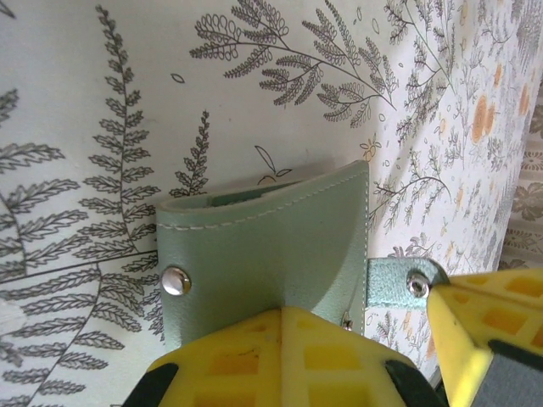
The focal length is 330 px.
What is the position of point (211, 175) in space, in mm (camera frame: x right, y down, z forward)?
(-16, -7, 84)

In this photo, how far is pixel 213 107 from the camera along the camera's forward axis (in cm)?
8.1

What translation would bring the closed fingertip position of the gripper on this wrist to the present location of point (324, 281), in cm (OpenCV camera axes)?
(1.4, -1.0, 1.0)

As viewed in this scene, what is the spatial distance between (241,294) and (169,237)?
23mm

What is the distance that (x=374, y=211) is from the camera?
0.16 metres

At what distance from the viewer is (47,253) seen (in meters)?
0.06

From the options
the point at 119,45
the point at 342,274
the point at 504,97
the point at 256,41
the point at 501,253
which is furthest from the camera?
the point at 501,253

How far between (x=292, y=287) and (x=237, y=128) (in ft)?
0.15

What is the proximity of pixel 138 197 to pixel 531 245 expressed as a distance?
0.69 meters

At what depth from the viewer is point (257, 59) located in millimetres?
88

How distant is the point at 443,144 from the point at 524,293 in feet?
0.42

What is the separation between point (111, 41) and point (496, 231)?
21.65 inches

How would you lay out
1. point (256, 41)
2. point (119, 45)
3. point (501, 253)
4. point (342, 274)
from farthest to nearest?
point (501, 253) → point (342, 274) → point (256, 41) → point (119, 45)

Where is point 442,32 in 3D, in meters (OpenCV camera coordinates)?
(0.092, -0.094, 0.180)

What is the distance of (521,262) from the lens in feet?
1.90

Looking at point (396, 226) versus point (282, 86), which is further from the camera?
point (396, 226)

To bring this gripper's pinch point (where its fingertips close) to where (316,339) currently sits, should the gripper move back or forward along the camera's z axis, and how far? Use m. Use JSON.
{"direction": "back", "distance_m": 0.021}

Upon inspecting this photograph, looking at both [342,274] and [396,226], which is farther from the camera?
[396,226]

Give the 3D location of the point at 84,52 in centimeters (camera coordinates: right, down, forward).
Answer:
(-3.4, -2.7, 5.8)

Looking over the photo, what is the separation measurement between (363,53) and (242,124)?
67 millimetres

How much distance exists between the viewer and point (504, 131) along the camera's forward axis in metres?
0.37

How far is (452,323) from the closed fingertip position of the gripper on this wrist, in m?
0.06

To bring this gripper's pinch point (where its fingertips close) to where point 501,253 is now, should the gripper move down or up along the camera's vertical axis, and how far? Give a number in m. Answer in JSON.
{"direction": "down", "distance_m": 0.057}

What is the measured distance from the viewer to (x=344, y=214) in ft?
0.35

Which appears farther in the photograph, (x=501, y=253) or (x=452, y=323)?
(x=501, y=253)

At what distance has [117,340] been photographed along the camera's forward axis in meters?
0.07

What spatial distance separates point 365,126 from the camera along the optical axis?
137 millimetres
